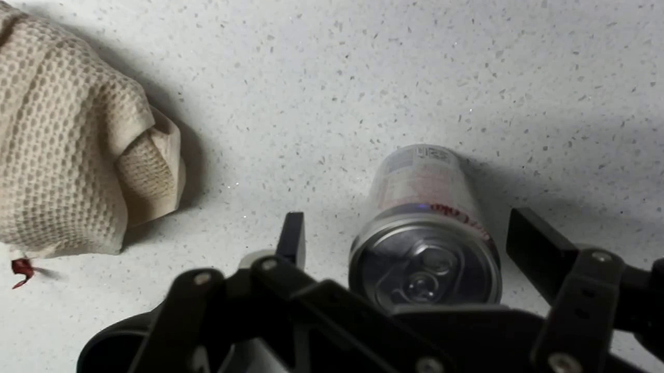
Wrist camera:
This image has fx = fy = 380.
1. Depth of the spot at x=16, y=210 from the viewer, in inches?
It's about 8.5 in away.
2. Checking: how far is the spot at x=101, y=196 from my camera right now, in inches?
8.8 in or so.
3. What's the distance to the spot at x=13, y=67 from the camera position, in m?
0.199 m, roughly.
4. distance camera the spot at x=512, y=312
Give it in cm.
9.7 cm or so.
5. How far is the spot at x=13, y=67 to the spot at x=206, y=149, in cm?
Best guess: 10.6 cm.
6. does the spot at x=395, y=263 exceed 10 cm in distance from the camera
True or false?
True.
